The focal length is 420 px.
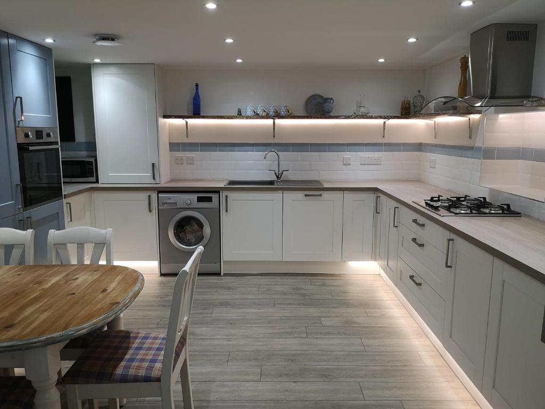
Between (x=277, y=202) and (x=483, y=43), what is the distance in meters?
2.26

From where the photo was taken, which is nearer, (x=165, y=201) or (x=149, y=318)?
(x=149, y=318)

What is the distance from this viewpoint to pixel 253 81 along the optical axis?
467 centimetres

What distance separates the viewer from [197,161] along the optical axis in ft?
15.8

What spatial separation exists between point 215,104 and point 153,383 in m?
3.51

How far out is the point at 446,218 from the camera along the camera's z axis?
2672 millimetres

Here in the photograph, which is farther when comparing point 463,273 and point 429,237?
point 429,237

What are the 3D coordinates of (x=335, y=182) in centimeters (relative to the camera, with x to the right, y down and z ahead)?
(68, -23, 457)

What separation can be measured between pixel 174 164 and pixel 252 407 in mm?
3129

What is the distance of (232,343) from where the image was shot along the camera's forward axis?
299 cm

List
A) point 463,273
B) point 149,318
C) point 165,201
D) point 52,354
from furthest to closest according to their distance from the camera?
point 165,201 > point 149,318 > point 463,273 > point 52,354

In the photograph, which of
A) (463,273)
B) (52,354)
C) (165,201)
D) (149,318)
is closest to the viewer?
(52,354)

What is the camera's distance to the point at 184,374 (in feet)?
6.70

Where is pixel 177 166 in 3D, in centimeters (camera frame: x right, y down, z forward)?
(-108, -43, 482)

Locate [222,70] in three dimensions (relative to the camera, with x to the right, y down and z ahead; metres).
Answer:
(-0.55, -1.47, 4.65)

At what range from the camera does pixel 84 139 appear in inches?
183

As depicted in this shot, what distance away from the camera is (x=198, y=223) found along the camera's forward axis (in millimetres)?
4359

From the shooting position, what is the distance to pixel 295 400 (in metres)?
2.35

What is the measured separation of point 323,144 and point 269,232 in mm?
1219

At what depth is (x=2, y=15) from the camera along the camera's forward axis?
2605mm

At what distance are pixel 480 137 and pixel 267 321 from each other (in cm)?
215

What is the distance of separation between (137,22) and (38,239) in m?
1.84

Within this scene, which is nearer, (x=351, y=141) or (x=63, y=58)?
(x=63, y=58)
